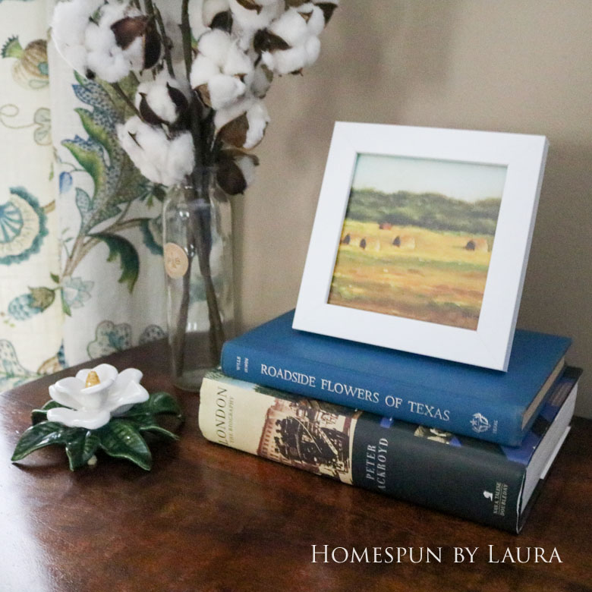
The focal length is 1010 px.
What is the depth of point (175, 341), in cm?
84.7
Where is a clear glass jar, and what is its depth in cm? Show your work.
Location: (197, 278)
Endpoints: (196, 390), (203, 170)
Apparent size = sqrt((203 - 196)**2 + (390 - 170)**2) = 220 px
Physical size ~ 18.3 cm
Depth = focal length * physical size / apparent size = 1010 * 18.3 / 220 = 84.0 cm
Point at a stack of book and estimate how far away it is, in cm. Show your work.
Location: (396, 418)
Endpoints: (202, 388), (563, 439)
Apparent size = sqrt((563 - 202)**2 + (439 - 388)**2) = 365 px
Physical size ~ 24.5 cm
Depth = focal length * physical size / apparent size = 1010 * 24.5 / 365 = 67.8 cm
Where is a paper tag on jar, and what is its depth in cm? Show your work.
Location: (175, 261)
Endpoints: (171, 243), (178, 278)
Apparent size = sqrt((178 - 171)**2 + (278 - 243)**2) = 36 px
Physical size ~ 2.9 cm
Depth = focal length * physical size / apparent size = 1010 * 2.9 / 36 = 81.4 cm
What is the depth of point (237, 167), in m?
0.807
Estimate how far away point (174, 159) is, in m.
0.753
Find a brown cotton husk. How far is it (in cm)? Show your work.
Location: (136, 31)
Endpoints: (120, 19), (159, 57)
Apparent size = sqrt((159 - 120)**2 + (57 - 19)**2) = 54 px
Physical size ~ 3.9 cm
Depth = focal length * physical size / apparent size = 1010 * 3.9 / 54 = 72.9 cm
